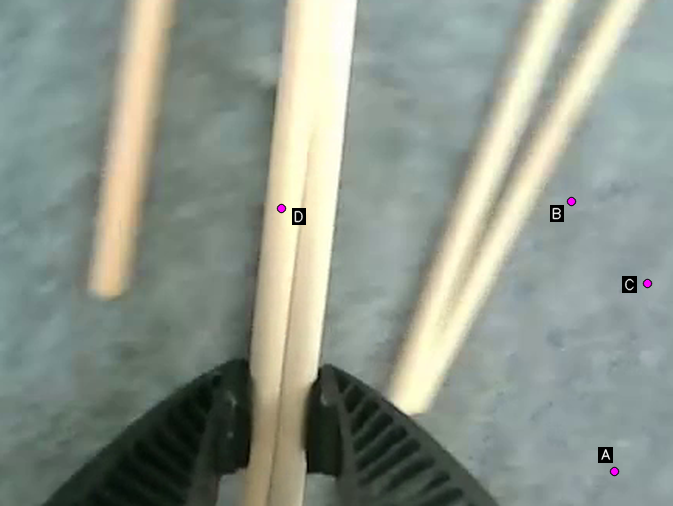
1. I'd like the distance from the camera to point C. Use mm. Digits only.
192
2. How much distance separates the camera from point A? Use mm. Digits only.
201
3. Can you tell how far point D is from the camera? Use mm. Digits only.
126
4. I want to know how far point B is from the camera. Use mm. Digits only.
175
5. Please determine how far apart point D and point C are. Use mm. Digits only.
117
